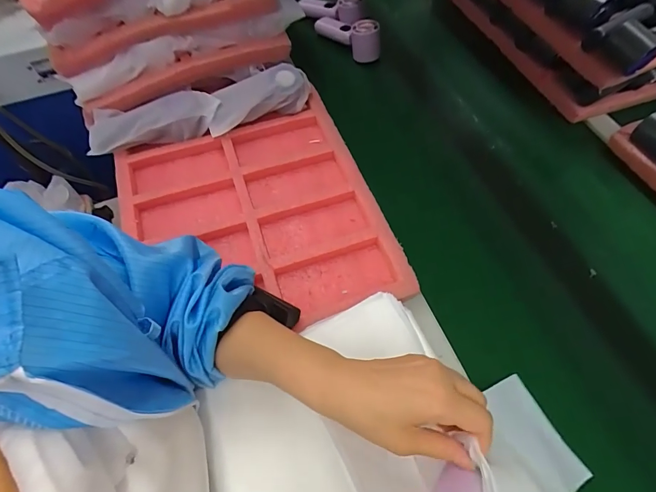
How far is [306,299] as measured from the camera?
472mm

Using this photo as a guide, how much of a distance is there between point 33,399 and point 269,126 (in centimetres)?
50.3

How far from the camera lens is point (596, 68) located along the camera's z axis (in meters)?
0.597

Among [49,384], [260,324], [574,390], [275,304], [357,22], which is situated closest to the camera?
[49,384]

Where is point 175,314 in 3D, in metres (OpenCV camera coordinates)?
(-0.134, 0.060, 0.335)

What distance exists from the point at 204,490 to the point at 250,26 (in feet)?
2.001

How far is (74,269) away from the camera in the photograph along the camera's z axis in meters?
0.241

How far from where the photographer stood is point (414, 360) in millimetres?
305

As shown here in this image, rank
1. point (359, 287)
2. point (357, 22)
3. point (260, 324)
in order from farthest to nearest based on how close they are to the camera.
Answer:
1. point (357, 22)
2. point (359, 287)
3. point (260, 324)

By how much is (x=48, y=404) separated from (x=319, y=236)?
0.347 m

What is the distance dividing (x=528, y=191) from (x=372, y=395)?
70.9 centimetres

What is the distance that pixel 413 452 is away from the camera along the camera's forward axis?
290 millimetres

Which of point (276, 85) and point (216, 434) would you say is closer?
point (216, 434)

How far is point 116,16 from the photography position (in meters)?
0.513

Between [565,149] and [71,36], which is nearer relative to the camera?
[71,36]

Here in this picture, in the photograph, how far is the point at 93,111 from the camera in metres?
0.567

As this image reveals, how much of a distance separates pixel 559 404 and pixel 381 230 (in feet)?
1.126

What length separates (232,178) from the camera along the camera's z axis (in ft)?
1.832

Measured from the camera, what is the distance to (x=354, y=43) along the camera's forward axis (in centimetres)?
74.5

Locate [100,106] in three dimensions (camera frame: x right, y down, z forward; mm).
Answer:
(-339, -208, 570)

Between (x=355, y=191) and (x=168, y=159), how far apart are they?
0.293 meters

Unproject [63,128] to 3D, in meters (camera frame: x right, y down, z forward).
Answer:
(-0.587, -0.260, 0.848)

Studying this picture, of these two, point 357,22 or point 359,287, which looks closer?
point 359,287
